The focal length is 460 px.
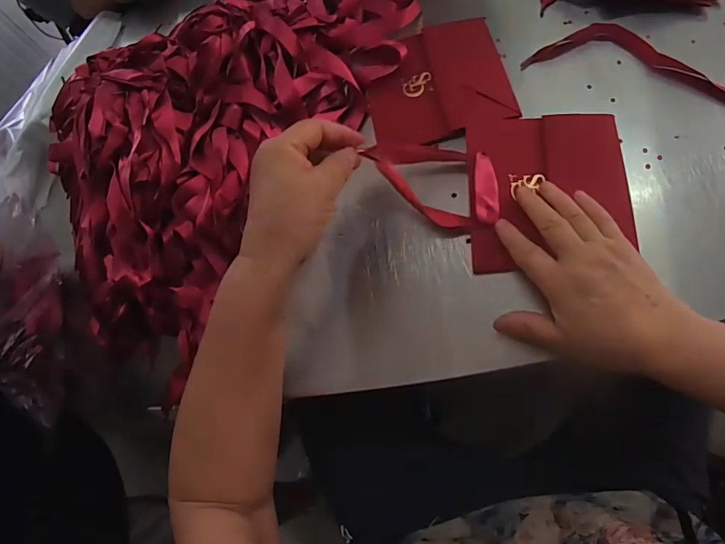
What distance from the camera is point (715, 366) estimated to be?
235 mm

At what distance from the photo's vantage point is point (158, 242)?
433 mm

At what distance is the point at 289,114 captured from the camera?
44.6cm

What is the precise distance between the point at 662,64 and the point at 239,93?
43.7 cm

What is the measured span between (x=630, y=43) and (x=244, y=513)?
553mm

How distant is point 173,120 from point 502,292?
1.248 feet

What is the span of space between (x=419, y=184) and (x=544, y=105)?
139 millimetres

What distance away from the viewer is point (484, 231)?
1.195 ft

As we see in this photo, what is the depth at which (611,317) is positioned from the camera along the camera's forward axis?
0.271 meters

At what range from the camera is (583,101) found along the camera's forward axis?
368mm

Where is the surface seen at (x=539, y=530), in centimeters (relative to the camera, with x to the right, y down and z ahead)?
(13.5, 22.6, 32.4)

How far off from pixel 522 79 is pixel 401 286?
0.232 m

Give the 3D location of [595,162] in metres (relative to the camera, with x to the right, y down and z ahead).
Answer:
(0.199, -0.096, 0.351)

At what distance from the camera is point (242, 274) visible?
0.311 metres

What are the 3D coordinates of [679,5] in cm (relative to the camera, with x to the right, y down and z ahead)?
(33.2, -30.3, 35.0)

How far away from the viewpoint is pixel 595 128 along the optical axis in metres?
0.359

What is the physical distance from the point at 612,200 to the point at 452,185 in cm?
14.0

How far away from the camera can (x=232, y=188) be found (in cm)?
41.9
